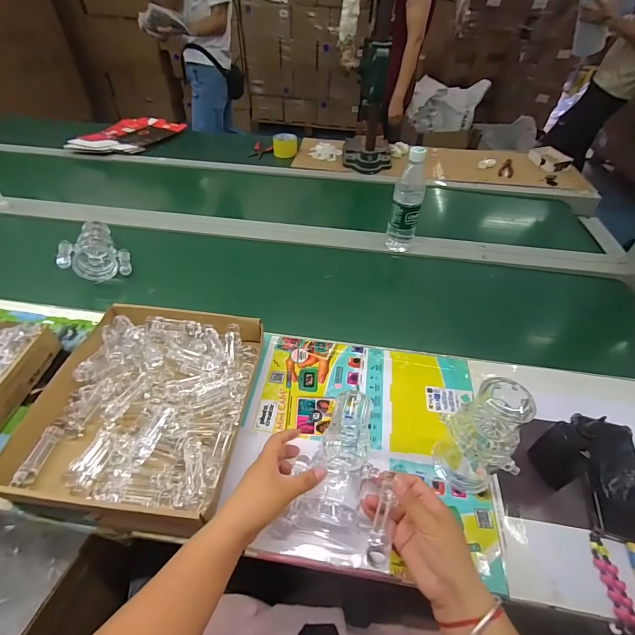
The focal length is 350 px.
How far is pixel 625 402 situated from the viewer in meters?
0.564

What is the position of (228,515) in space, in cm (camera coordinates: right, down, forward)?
(-9.0, 20.2, 35.9)

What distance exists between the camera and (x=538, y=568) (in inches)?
16.10

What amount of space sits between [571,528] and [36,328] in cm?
80.9

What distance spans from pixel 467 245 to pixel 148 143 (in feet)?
3.784

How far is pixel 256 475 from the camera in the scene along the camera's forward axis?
0.387 m

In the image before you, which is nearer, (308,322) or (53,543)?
(53,543)

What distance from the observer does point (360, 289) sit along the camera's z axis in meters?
0.968

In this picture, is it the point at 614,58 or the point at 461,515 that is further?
the point at 614,58

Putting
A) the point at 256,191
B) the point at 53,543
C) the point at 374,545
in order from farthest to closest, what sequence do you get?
the point at 256,191 > the point at 53,543 > the point at 374,545

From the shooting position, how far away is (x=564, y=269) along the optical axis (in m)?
0.935

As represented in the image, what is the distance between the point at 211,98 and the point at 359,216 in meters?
1.113

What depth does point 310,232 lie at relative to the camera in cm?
96.8

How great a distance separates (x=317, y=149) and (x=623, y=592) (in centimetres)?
132.6

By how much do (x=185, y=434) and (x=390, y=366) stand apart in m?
0.338

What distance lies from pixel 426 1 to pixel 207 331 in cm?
180.8

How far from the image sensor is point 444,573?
13.69 inches

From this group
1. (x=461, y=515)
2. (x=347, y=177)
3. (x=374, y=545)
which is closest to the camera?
(x=374, y=545)

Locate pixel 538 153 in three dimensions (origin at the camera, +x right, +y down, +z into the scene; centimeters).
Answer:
(78.4, -58.1, 125.0)

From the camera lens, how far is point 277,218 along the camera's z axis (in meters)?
2.740

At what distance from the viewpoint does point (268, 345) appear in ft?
2.045

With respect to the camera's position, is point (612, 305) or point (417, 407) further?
point (612, 305)

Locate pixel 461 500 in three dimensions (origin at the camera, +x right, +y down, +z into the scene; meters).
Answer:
(0.188, 0.238, 0.460)
